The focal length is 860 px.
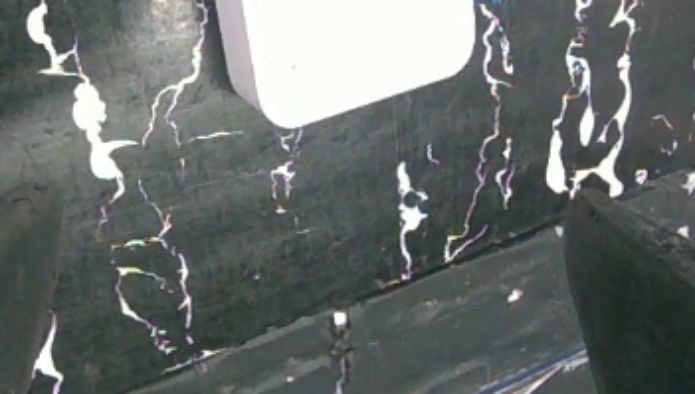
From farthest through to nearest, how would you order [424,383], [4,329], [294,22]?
[424,383] → [294,22] → [4,329]

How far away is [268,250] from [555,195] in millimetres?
118

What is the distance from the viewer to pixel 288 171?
262 mm

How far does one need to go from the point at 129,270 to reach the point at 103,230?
0.015m

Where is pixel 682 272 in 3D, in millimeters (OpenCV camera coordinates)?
(40, 9, 106)

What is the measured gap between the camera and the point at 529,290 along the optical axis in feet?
1.120

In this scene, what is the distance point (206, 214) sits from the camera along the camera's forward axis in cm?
25.4

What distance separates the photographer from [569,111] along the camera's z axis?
0.312 meters

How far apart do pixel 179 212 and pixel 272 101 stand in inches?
1.92

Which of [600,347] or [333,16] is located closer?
[600,347]

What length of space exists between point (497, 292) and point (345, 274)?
0.237 feet

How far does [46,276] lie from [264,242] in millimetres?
126

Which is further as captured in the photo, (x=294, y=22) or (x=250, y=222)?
(x=250, y=222)

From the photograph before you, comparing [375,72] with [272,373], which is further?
[272,373]

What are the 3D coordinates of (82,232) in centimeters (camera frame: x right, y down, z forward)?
(-7.3, 1.0, 23.7)

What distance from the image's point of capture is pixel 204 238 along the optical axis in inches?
10.13

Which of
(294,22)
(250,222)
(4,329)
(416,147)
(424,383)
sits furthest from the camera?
(424,383)

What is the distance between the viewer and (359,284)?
295mm

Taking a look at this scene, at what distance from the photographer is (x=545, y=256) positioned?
13.33 inches

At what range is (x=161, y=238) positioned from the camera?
25.0 cm

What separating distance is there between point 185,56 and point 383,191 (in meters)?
0.085

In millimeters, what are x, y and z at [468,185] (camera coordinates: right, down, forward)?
(42, -5, 301)

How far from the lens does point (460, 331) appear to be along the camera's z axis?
1.084 feet
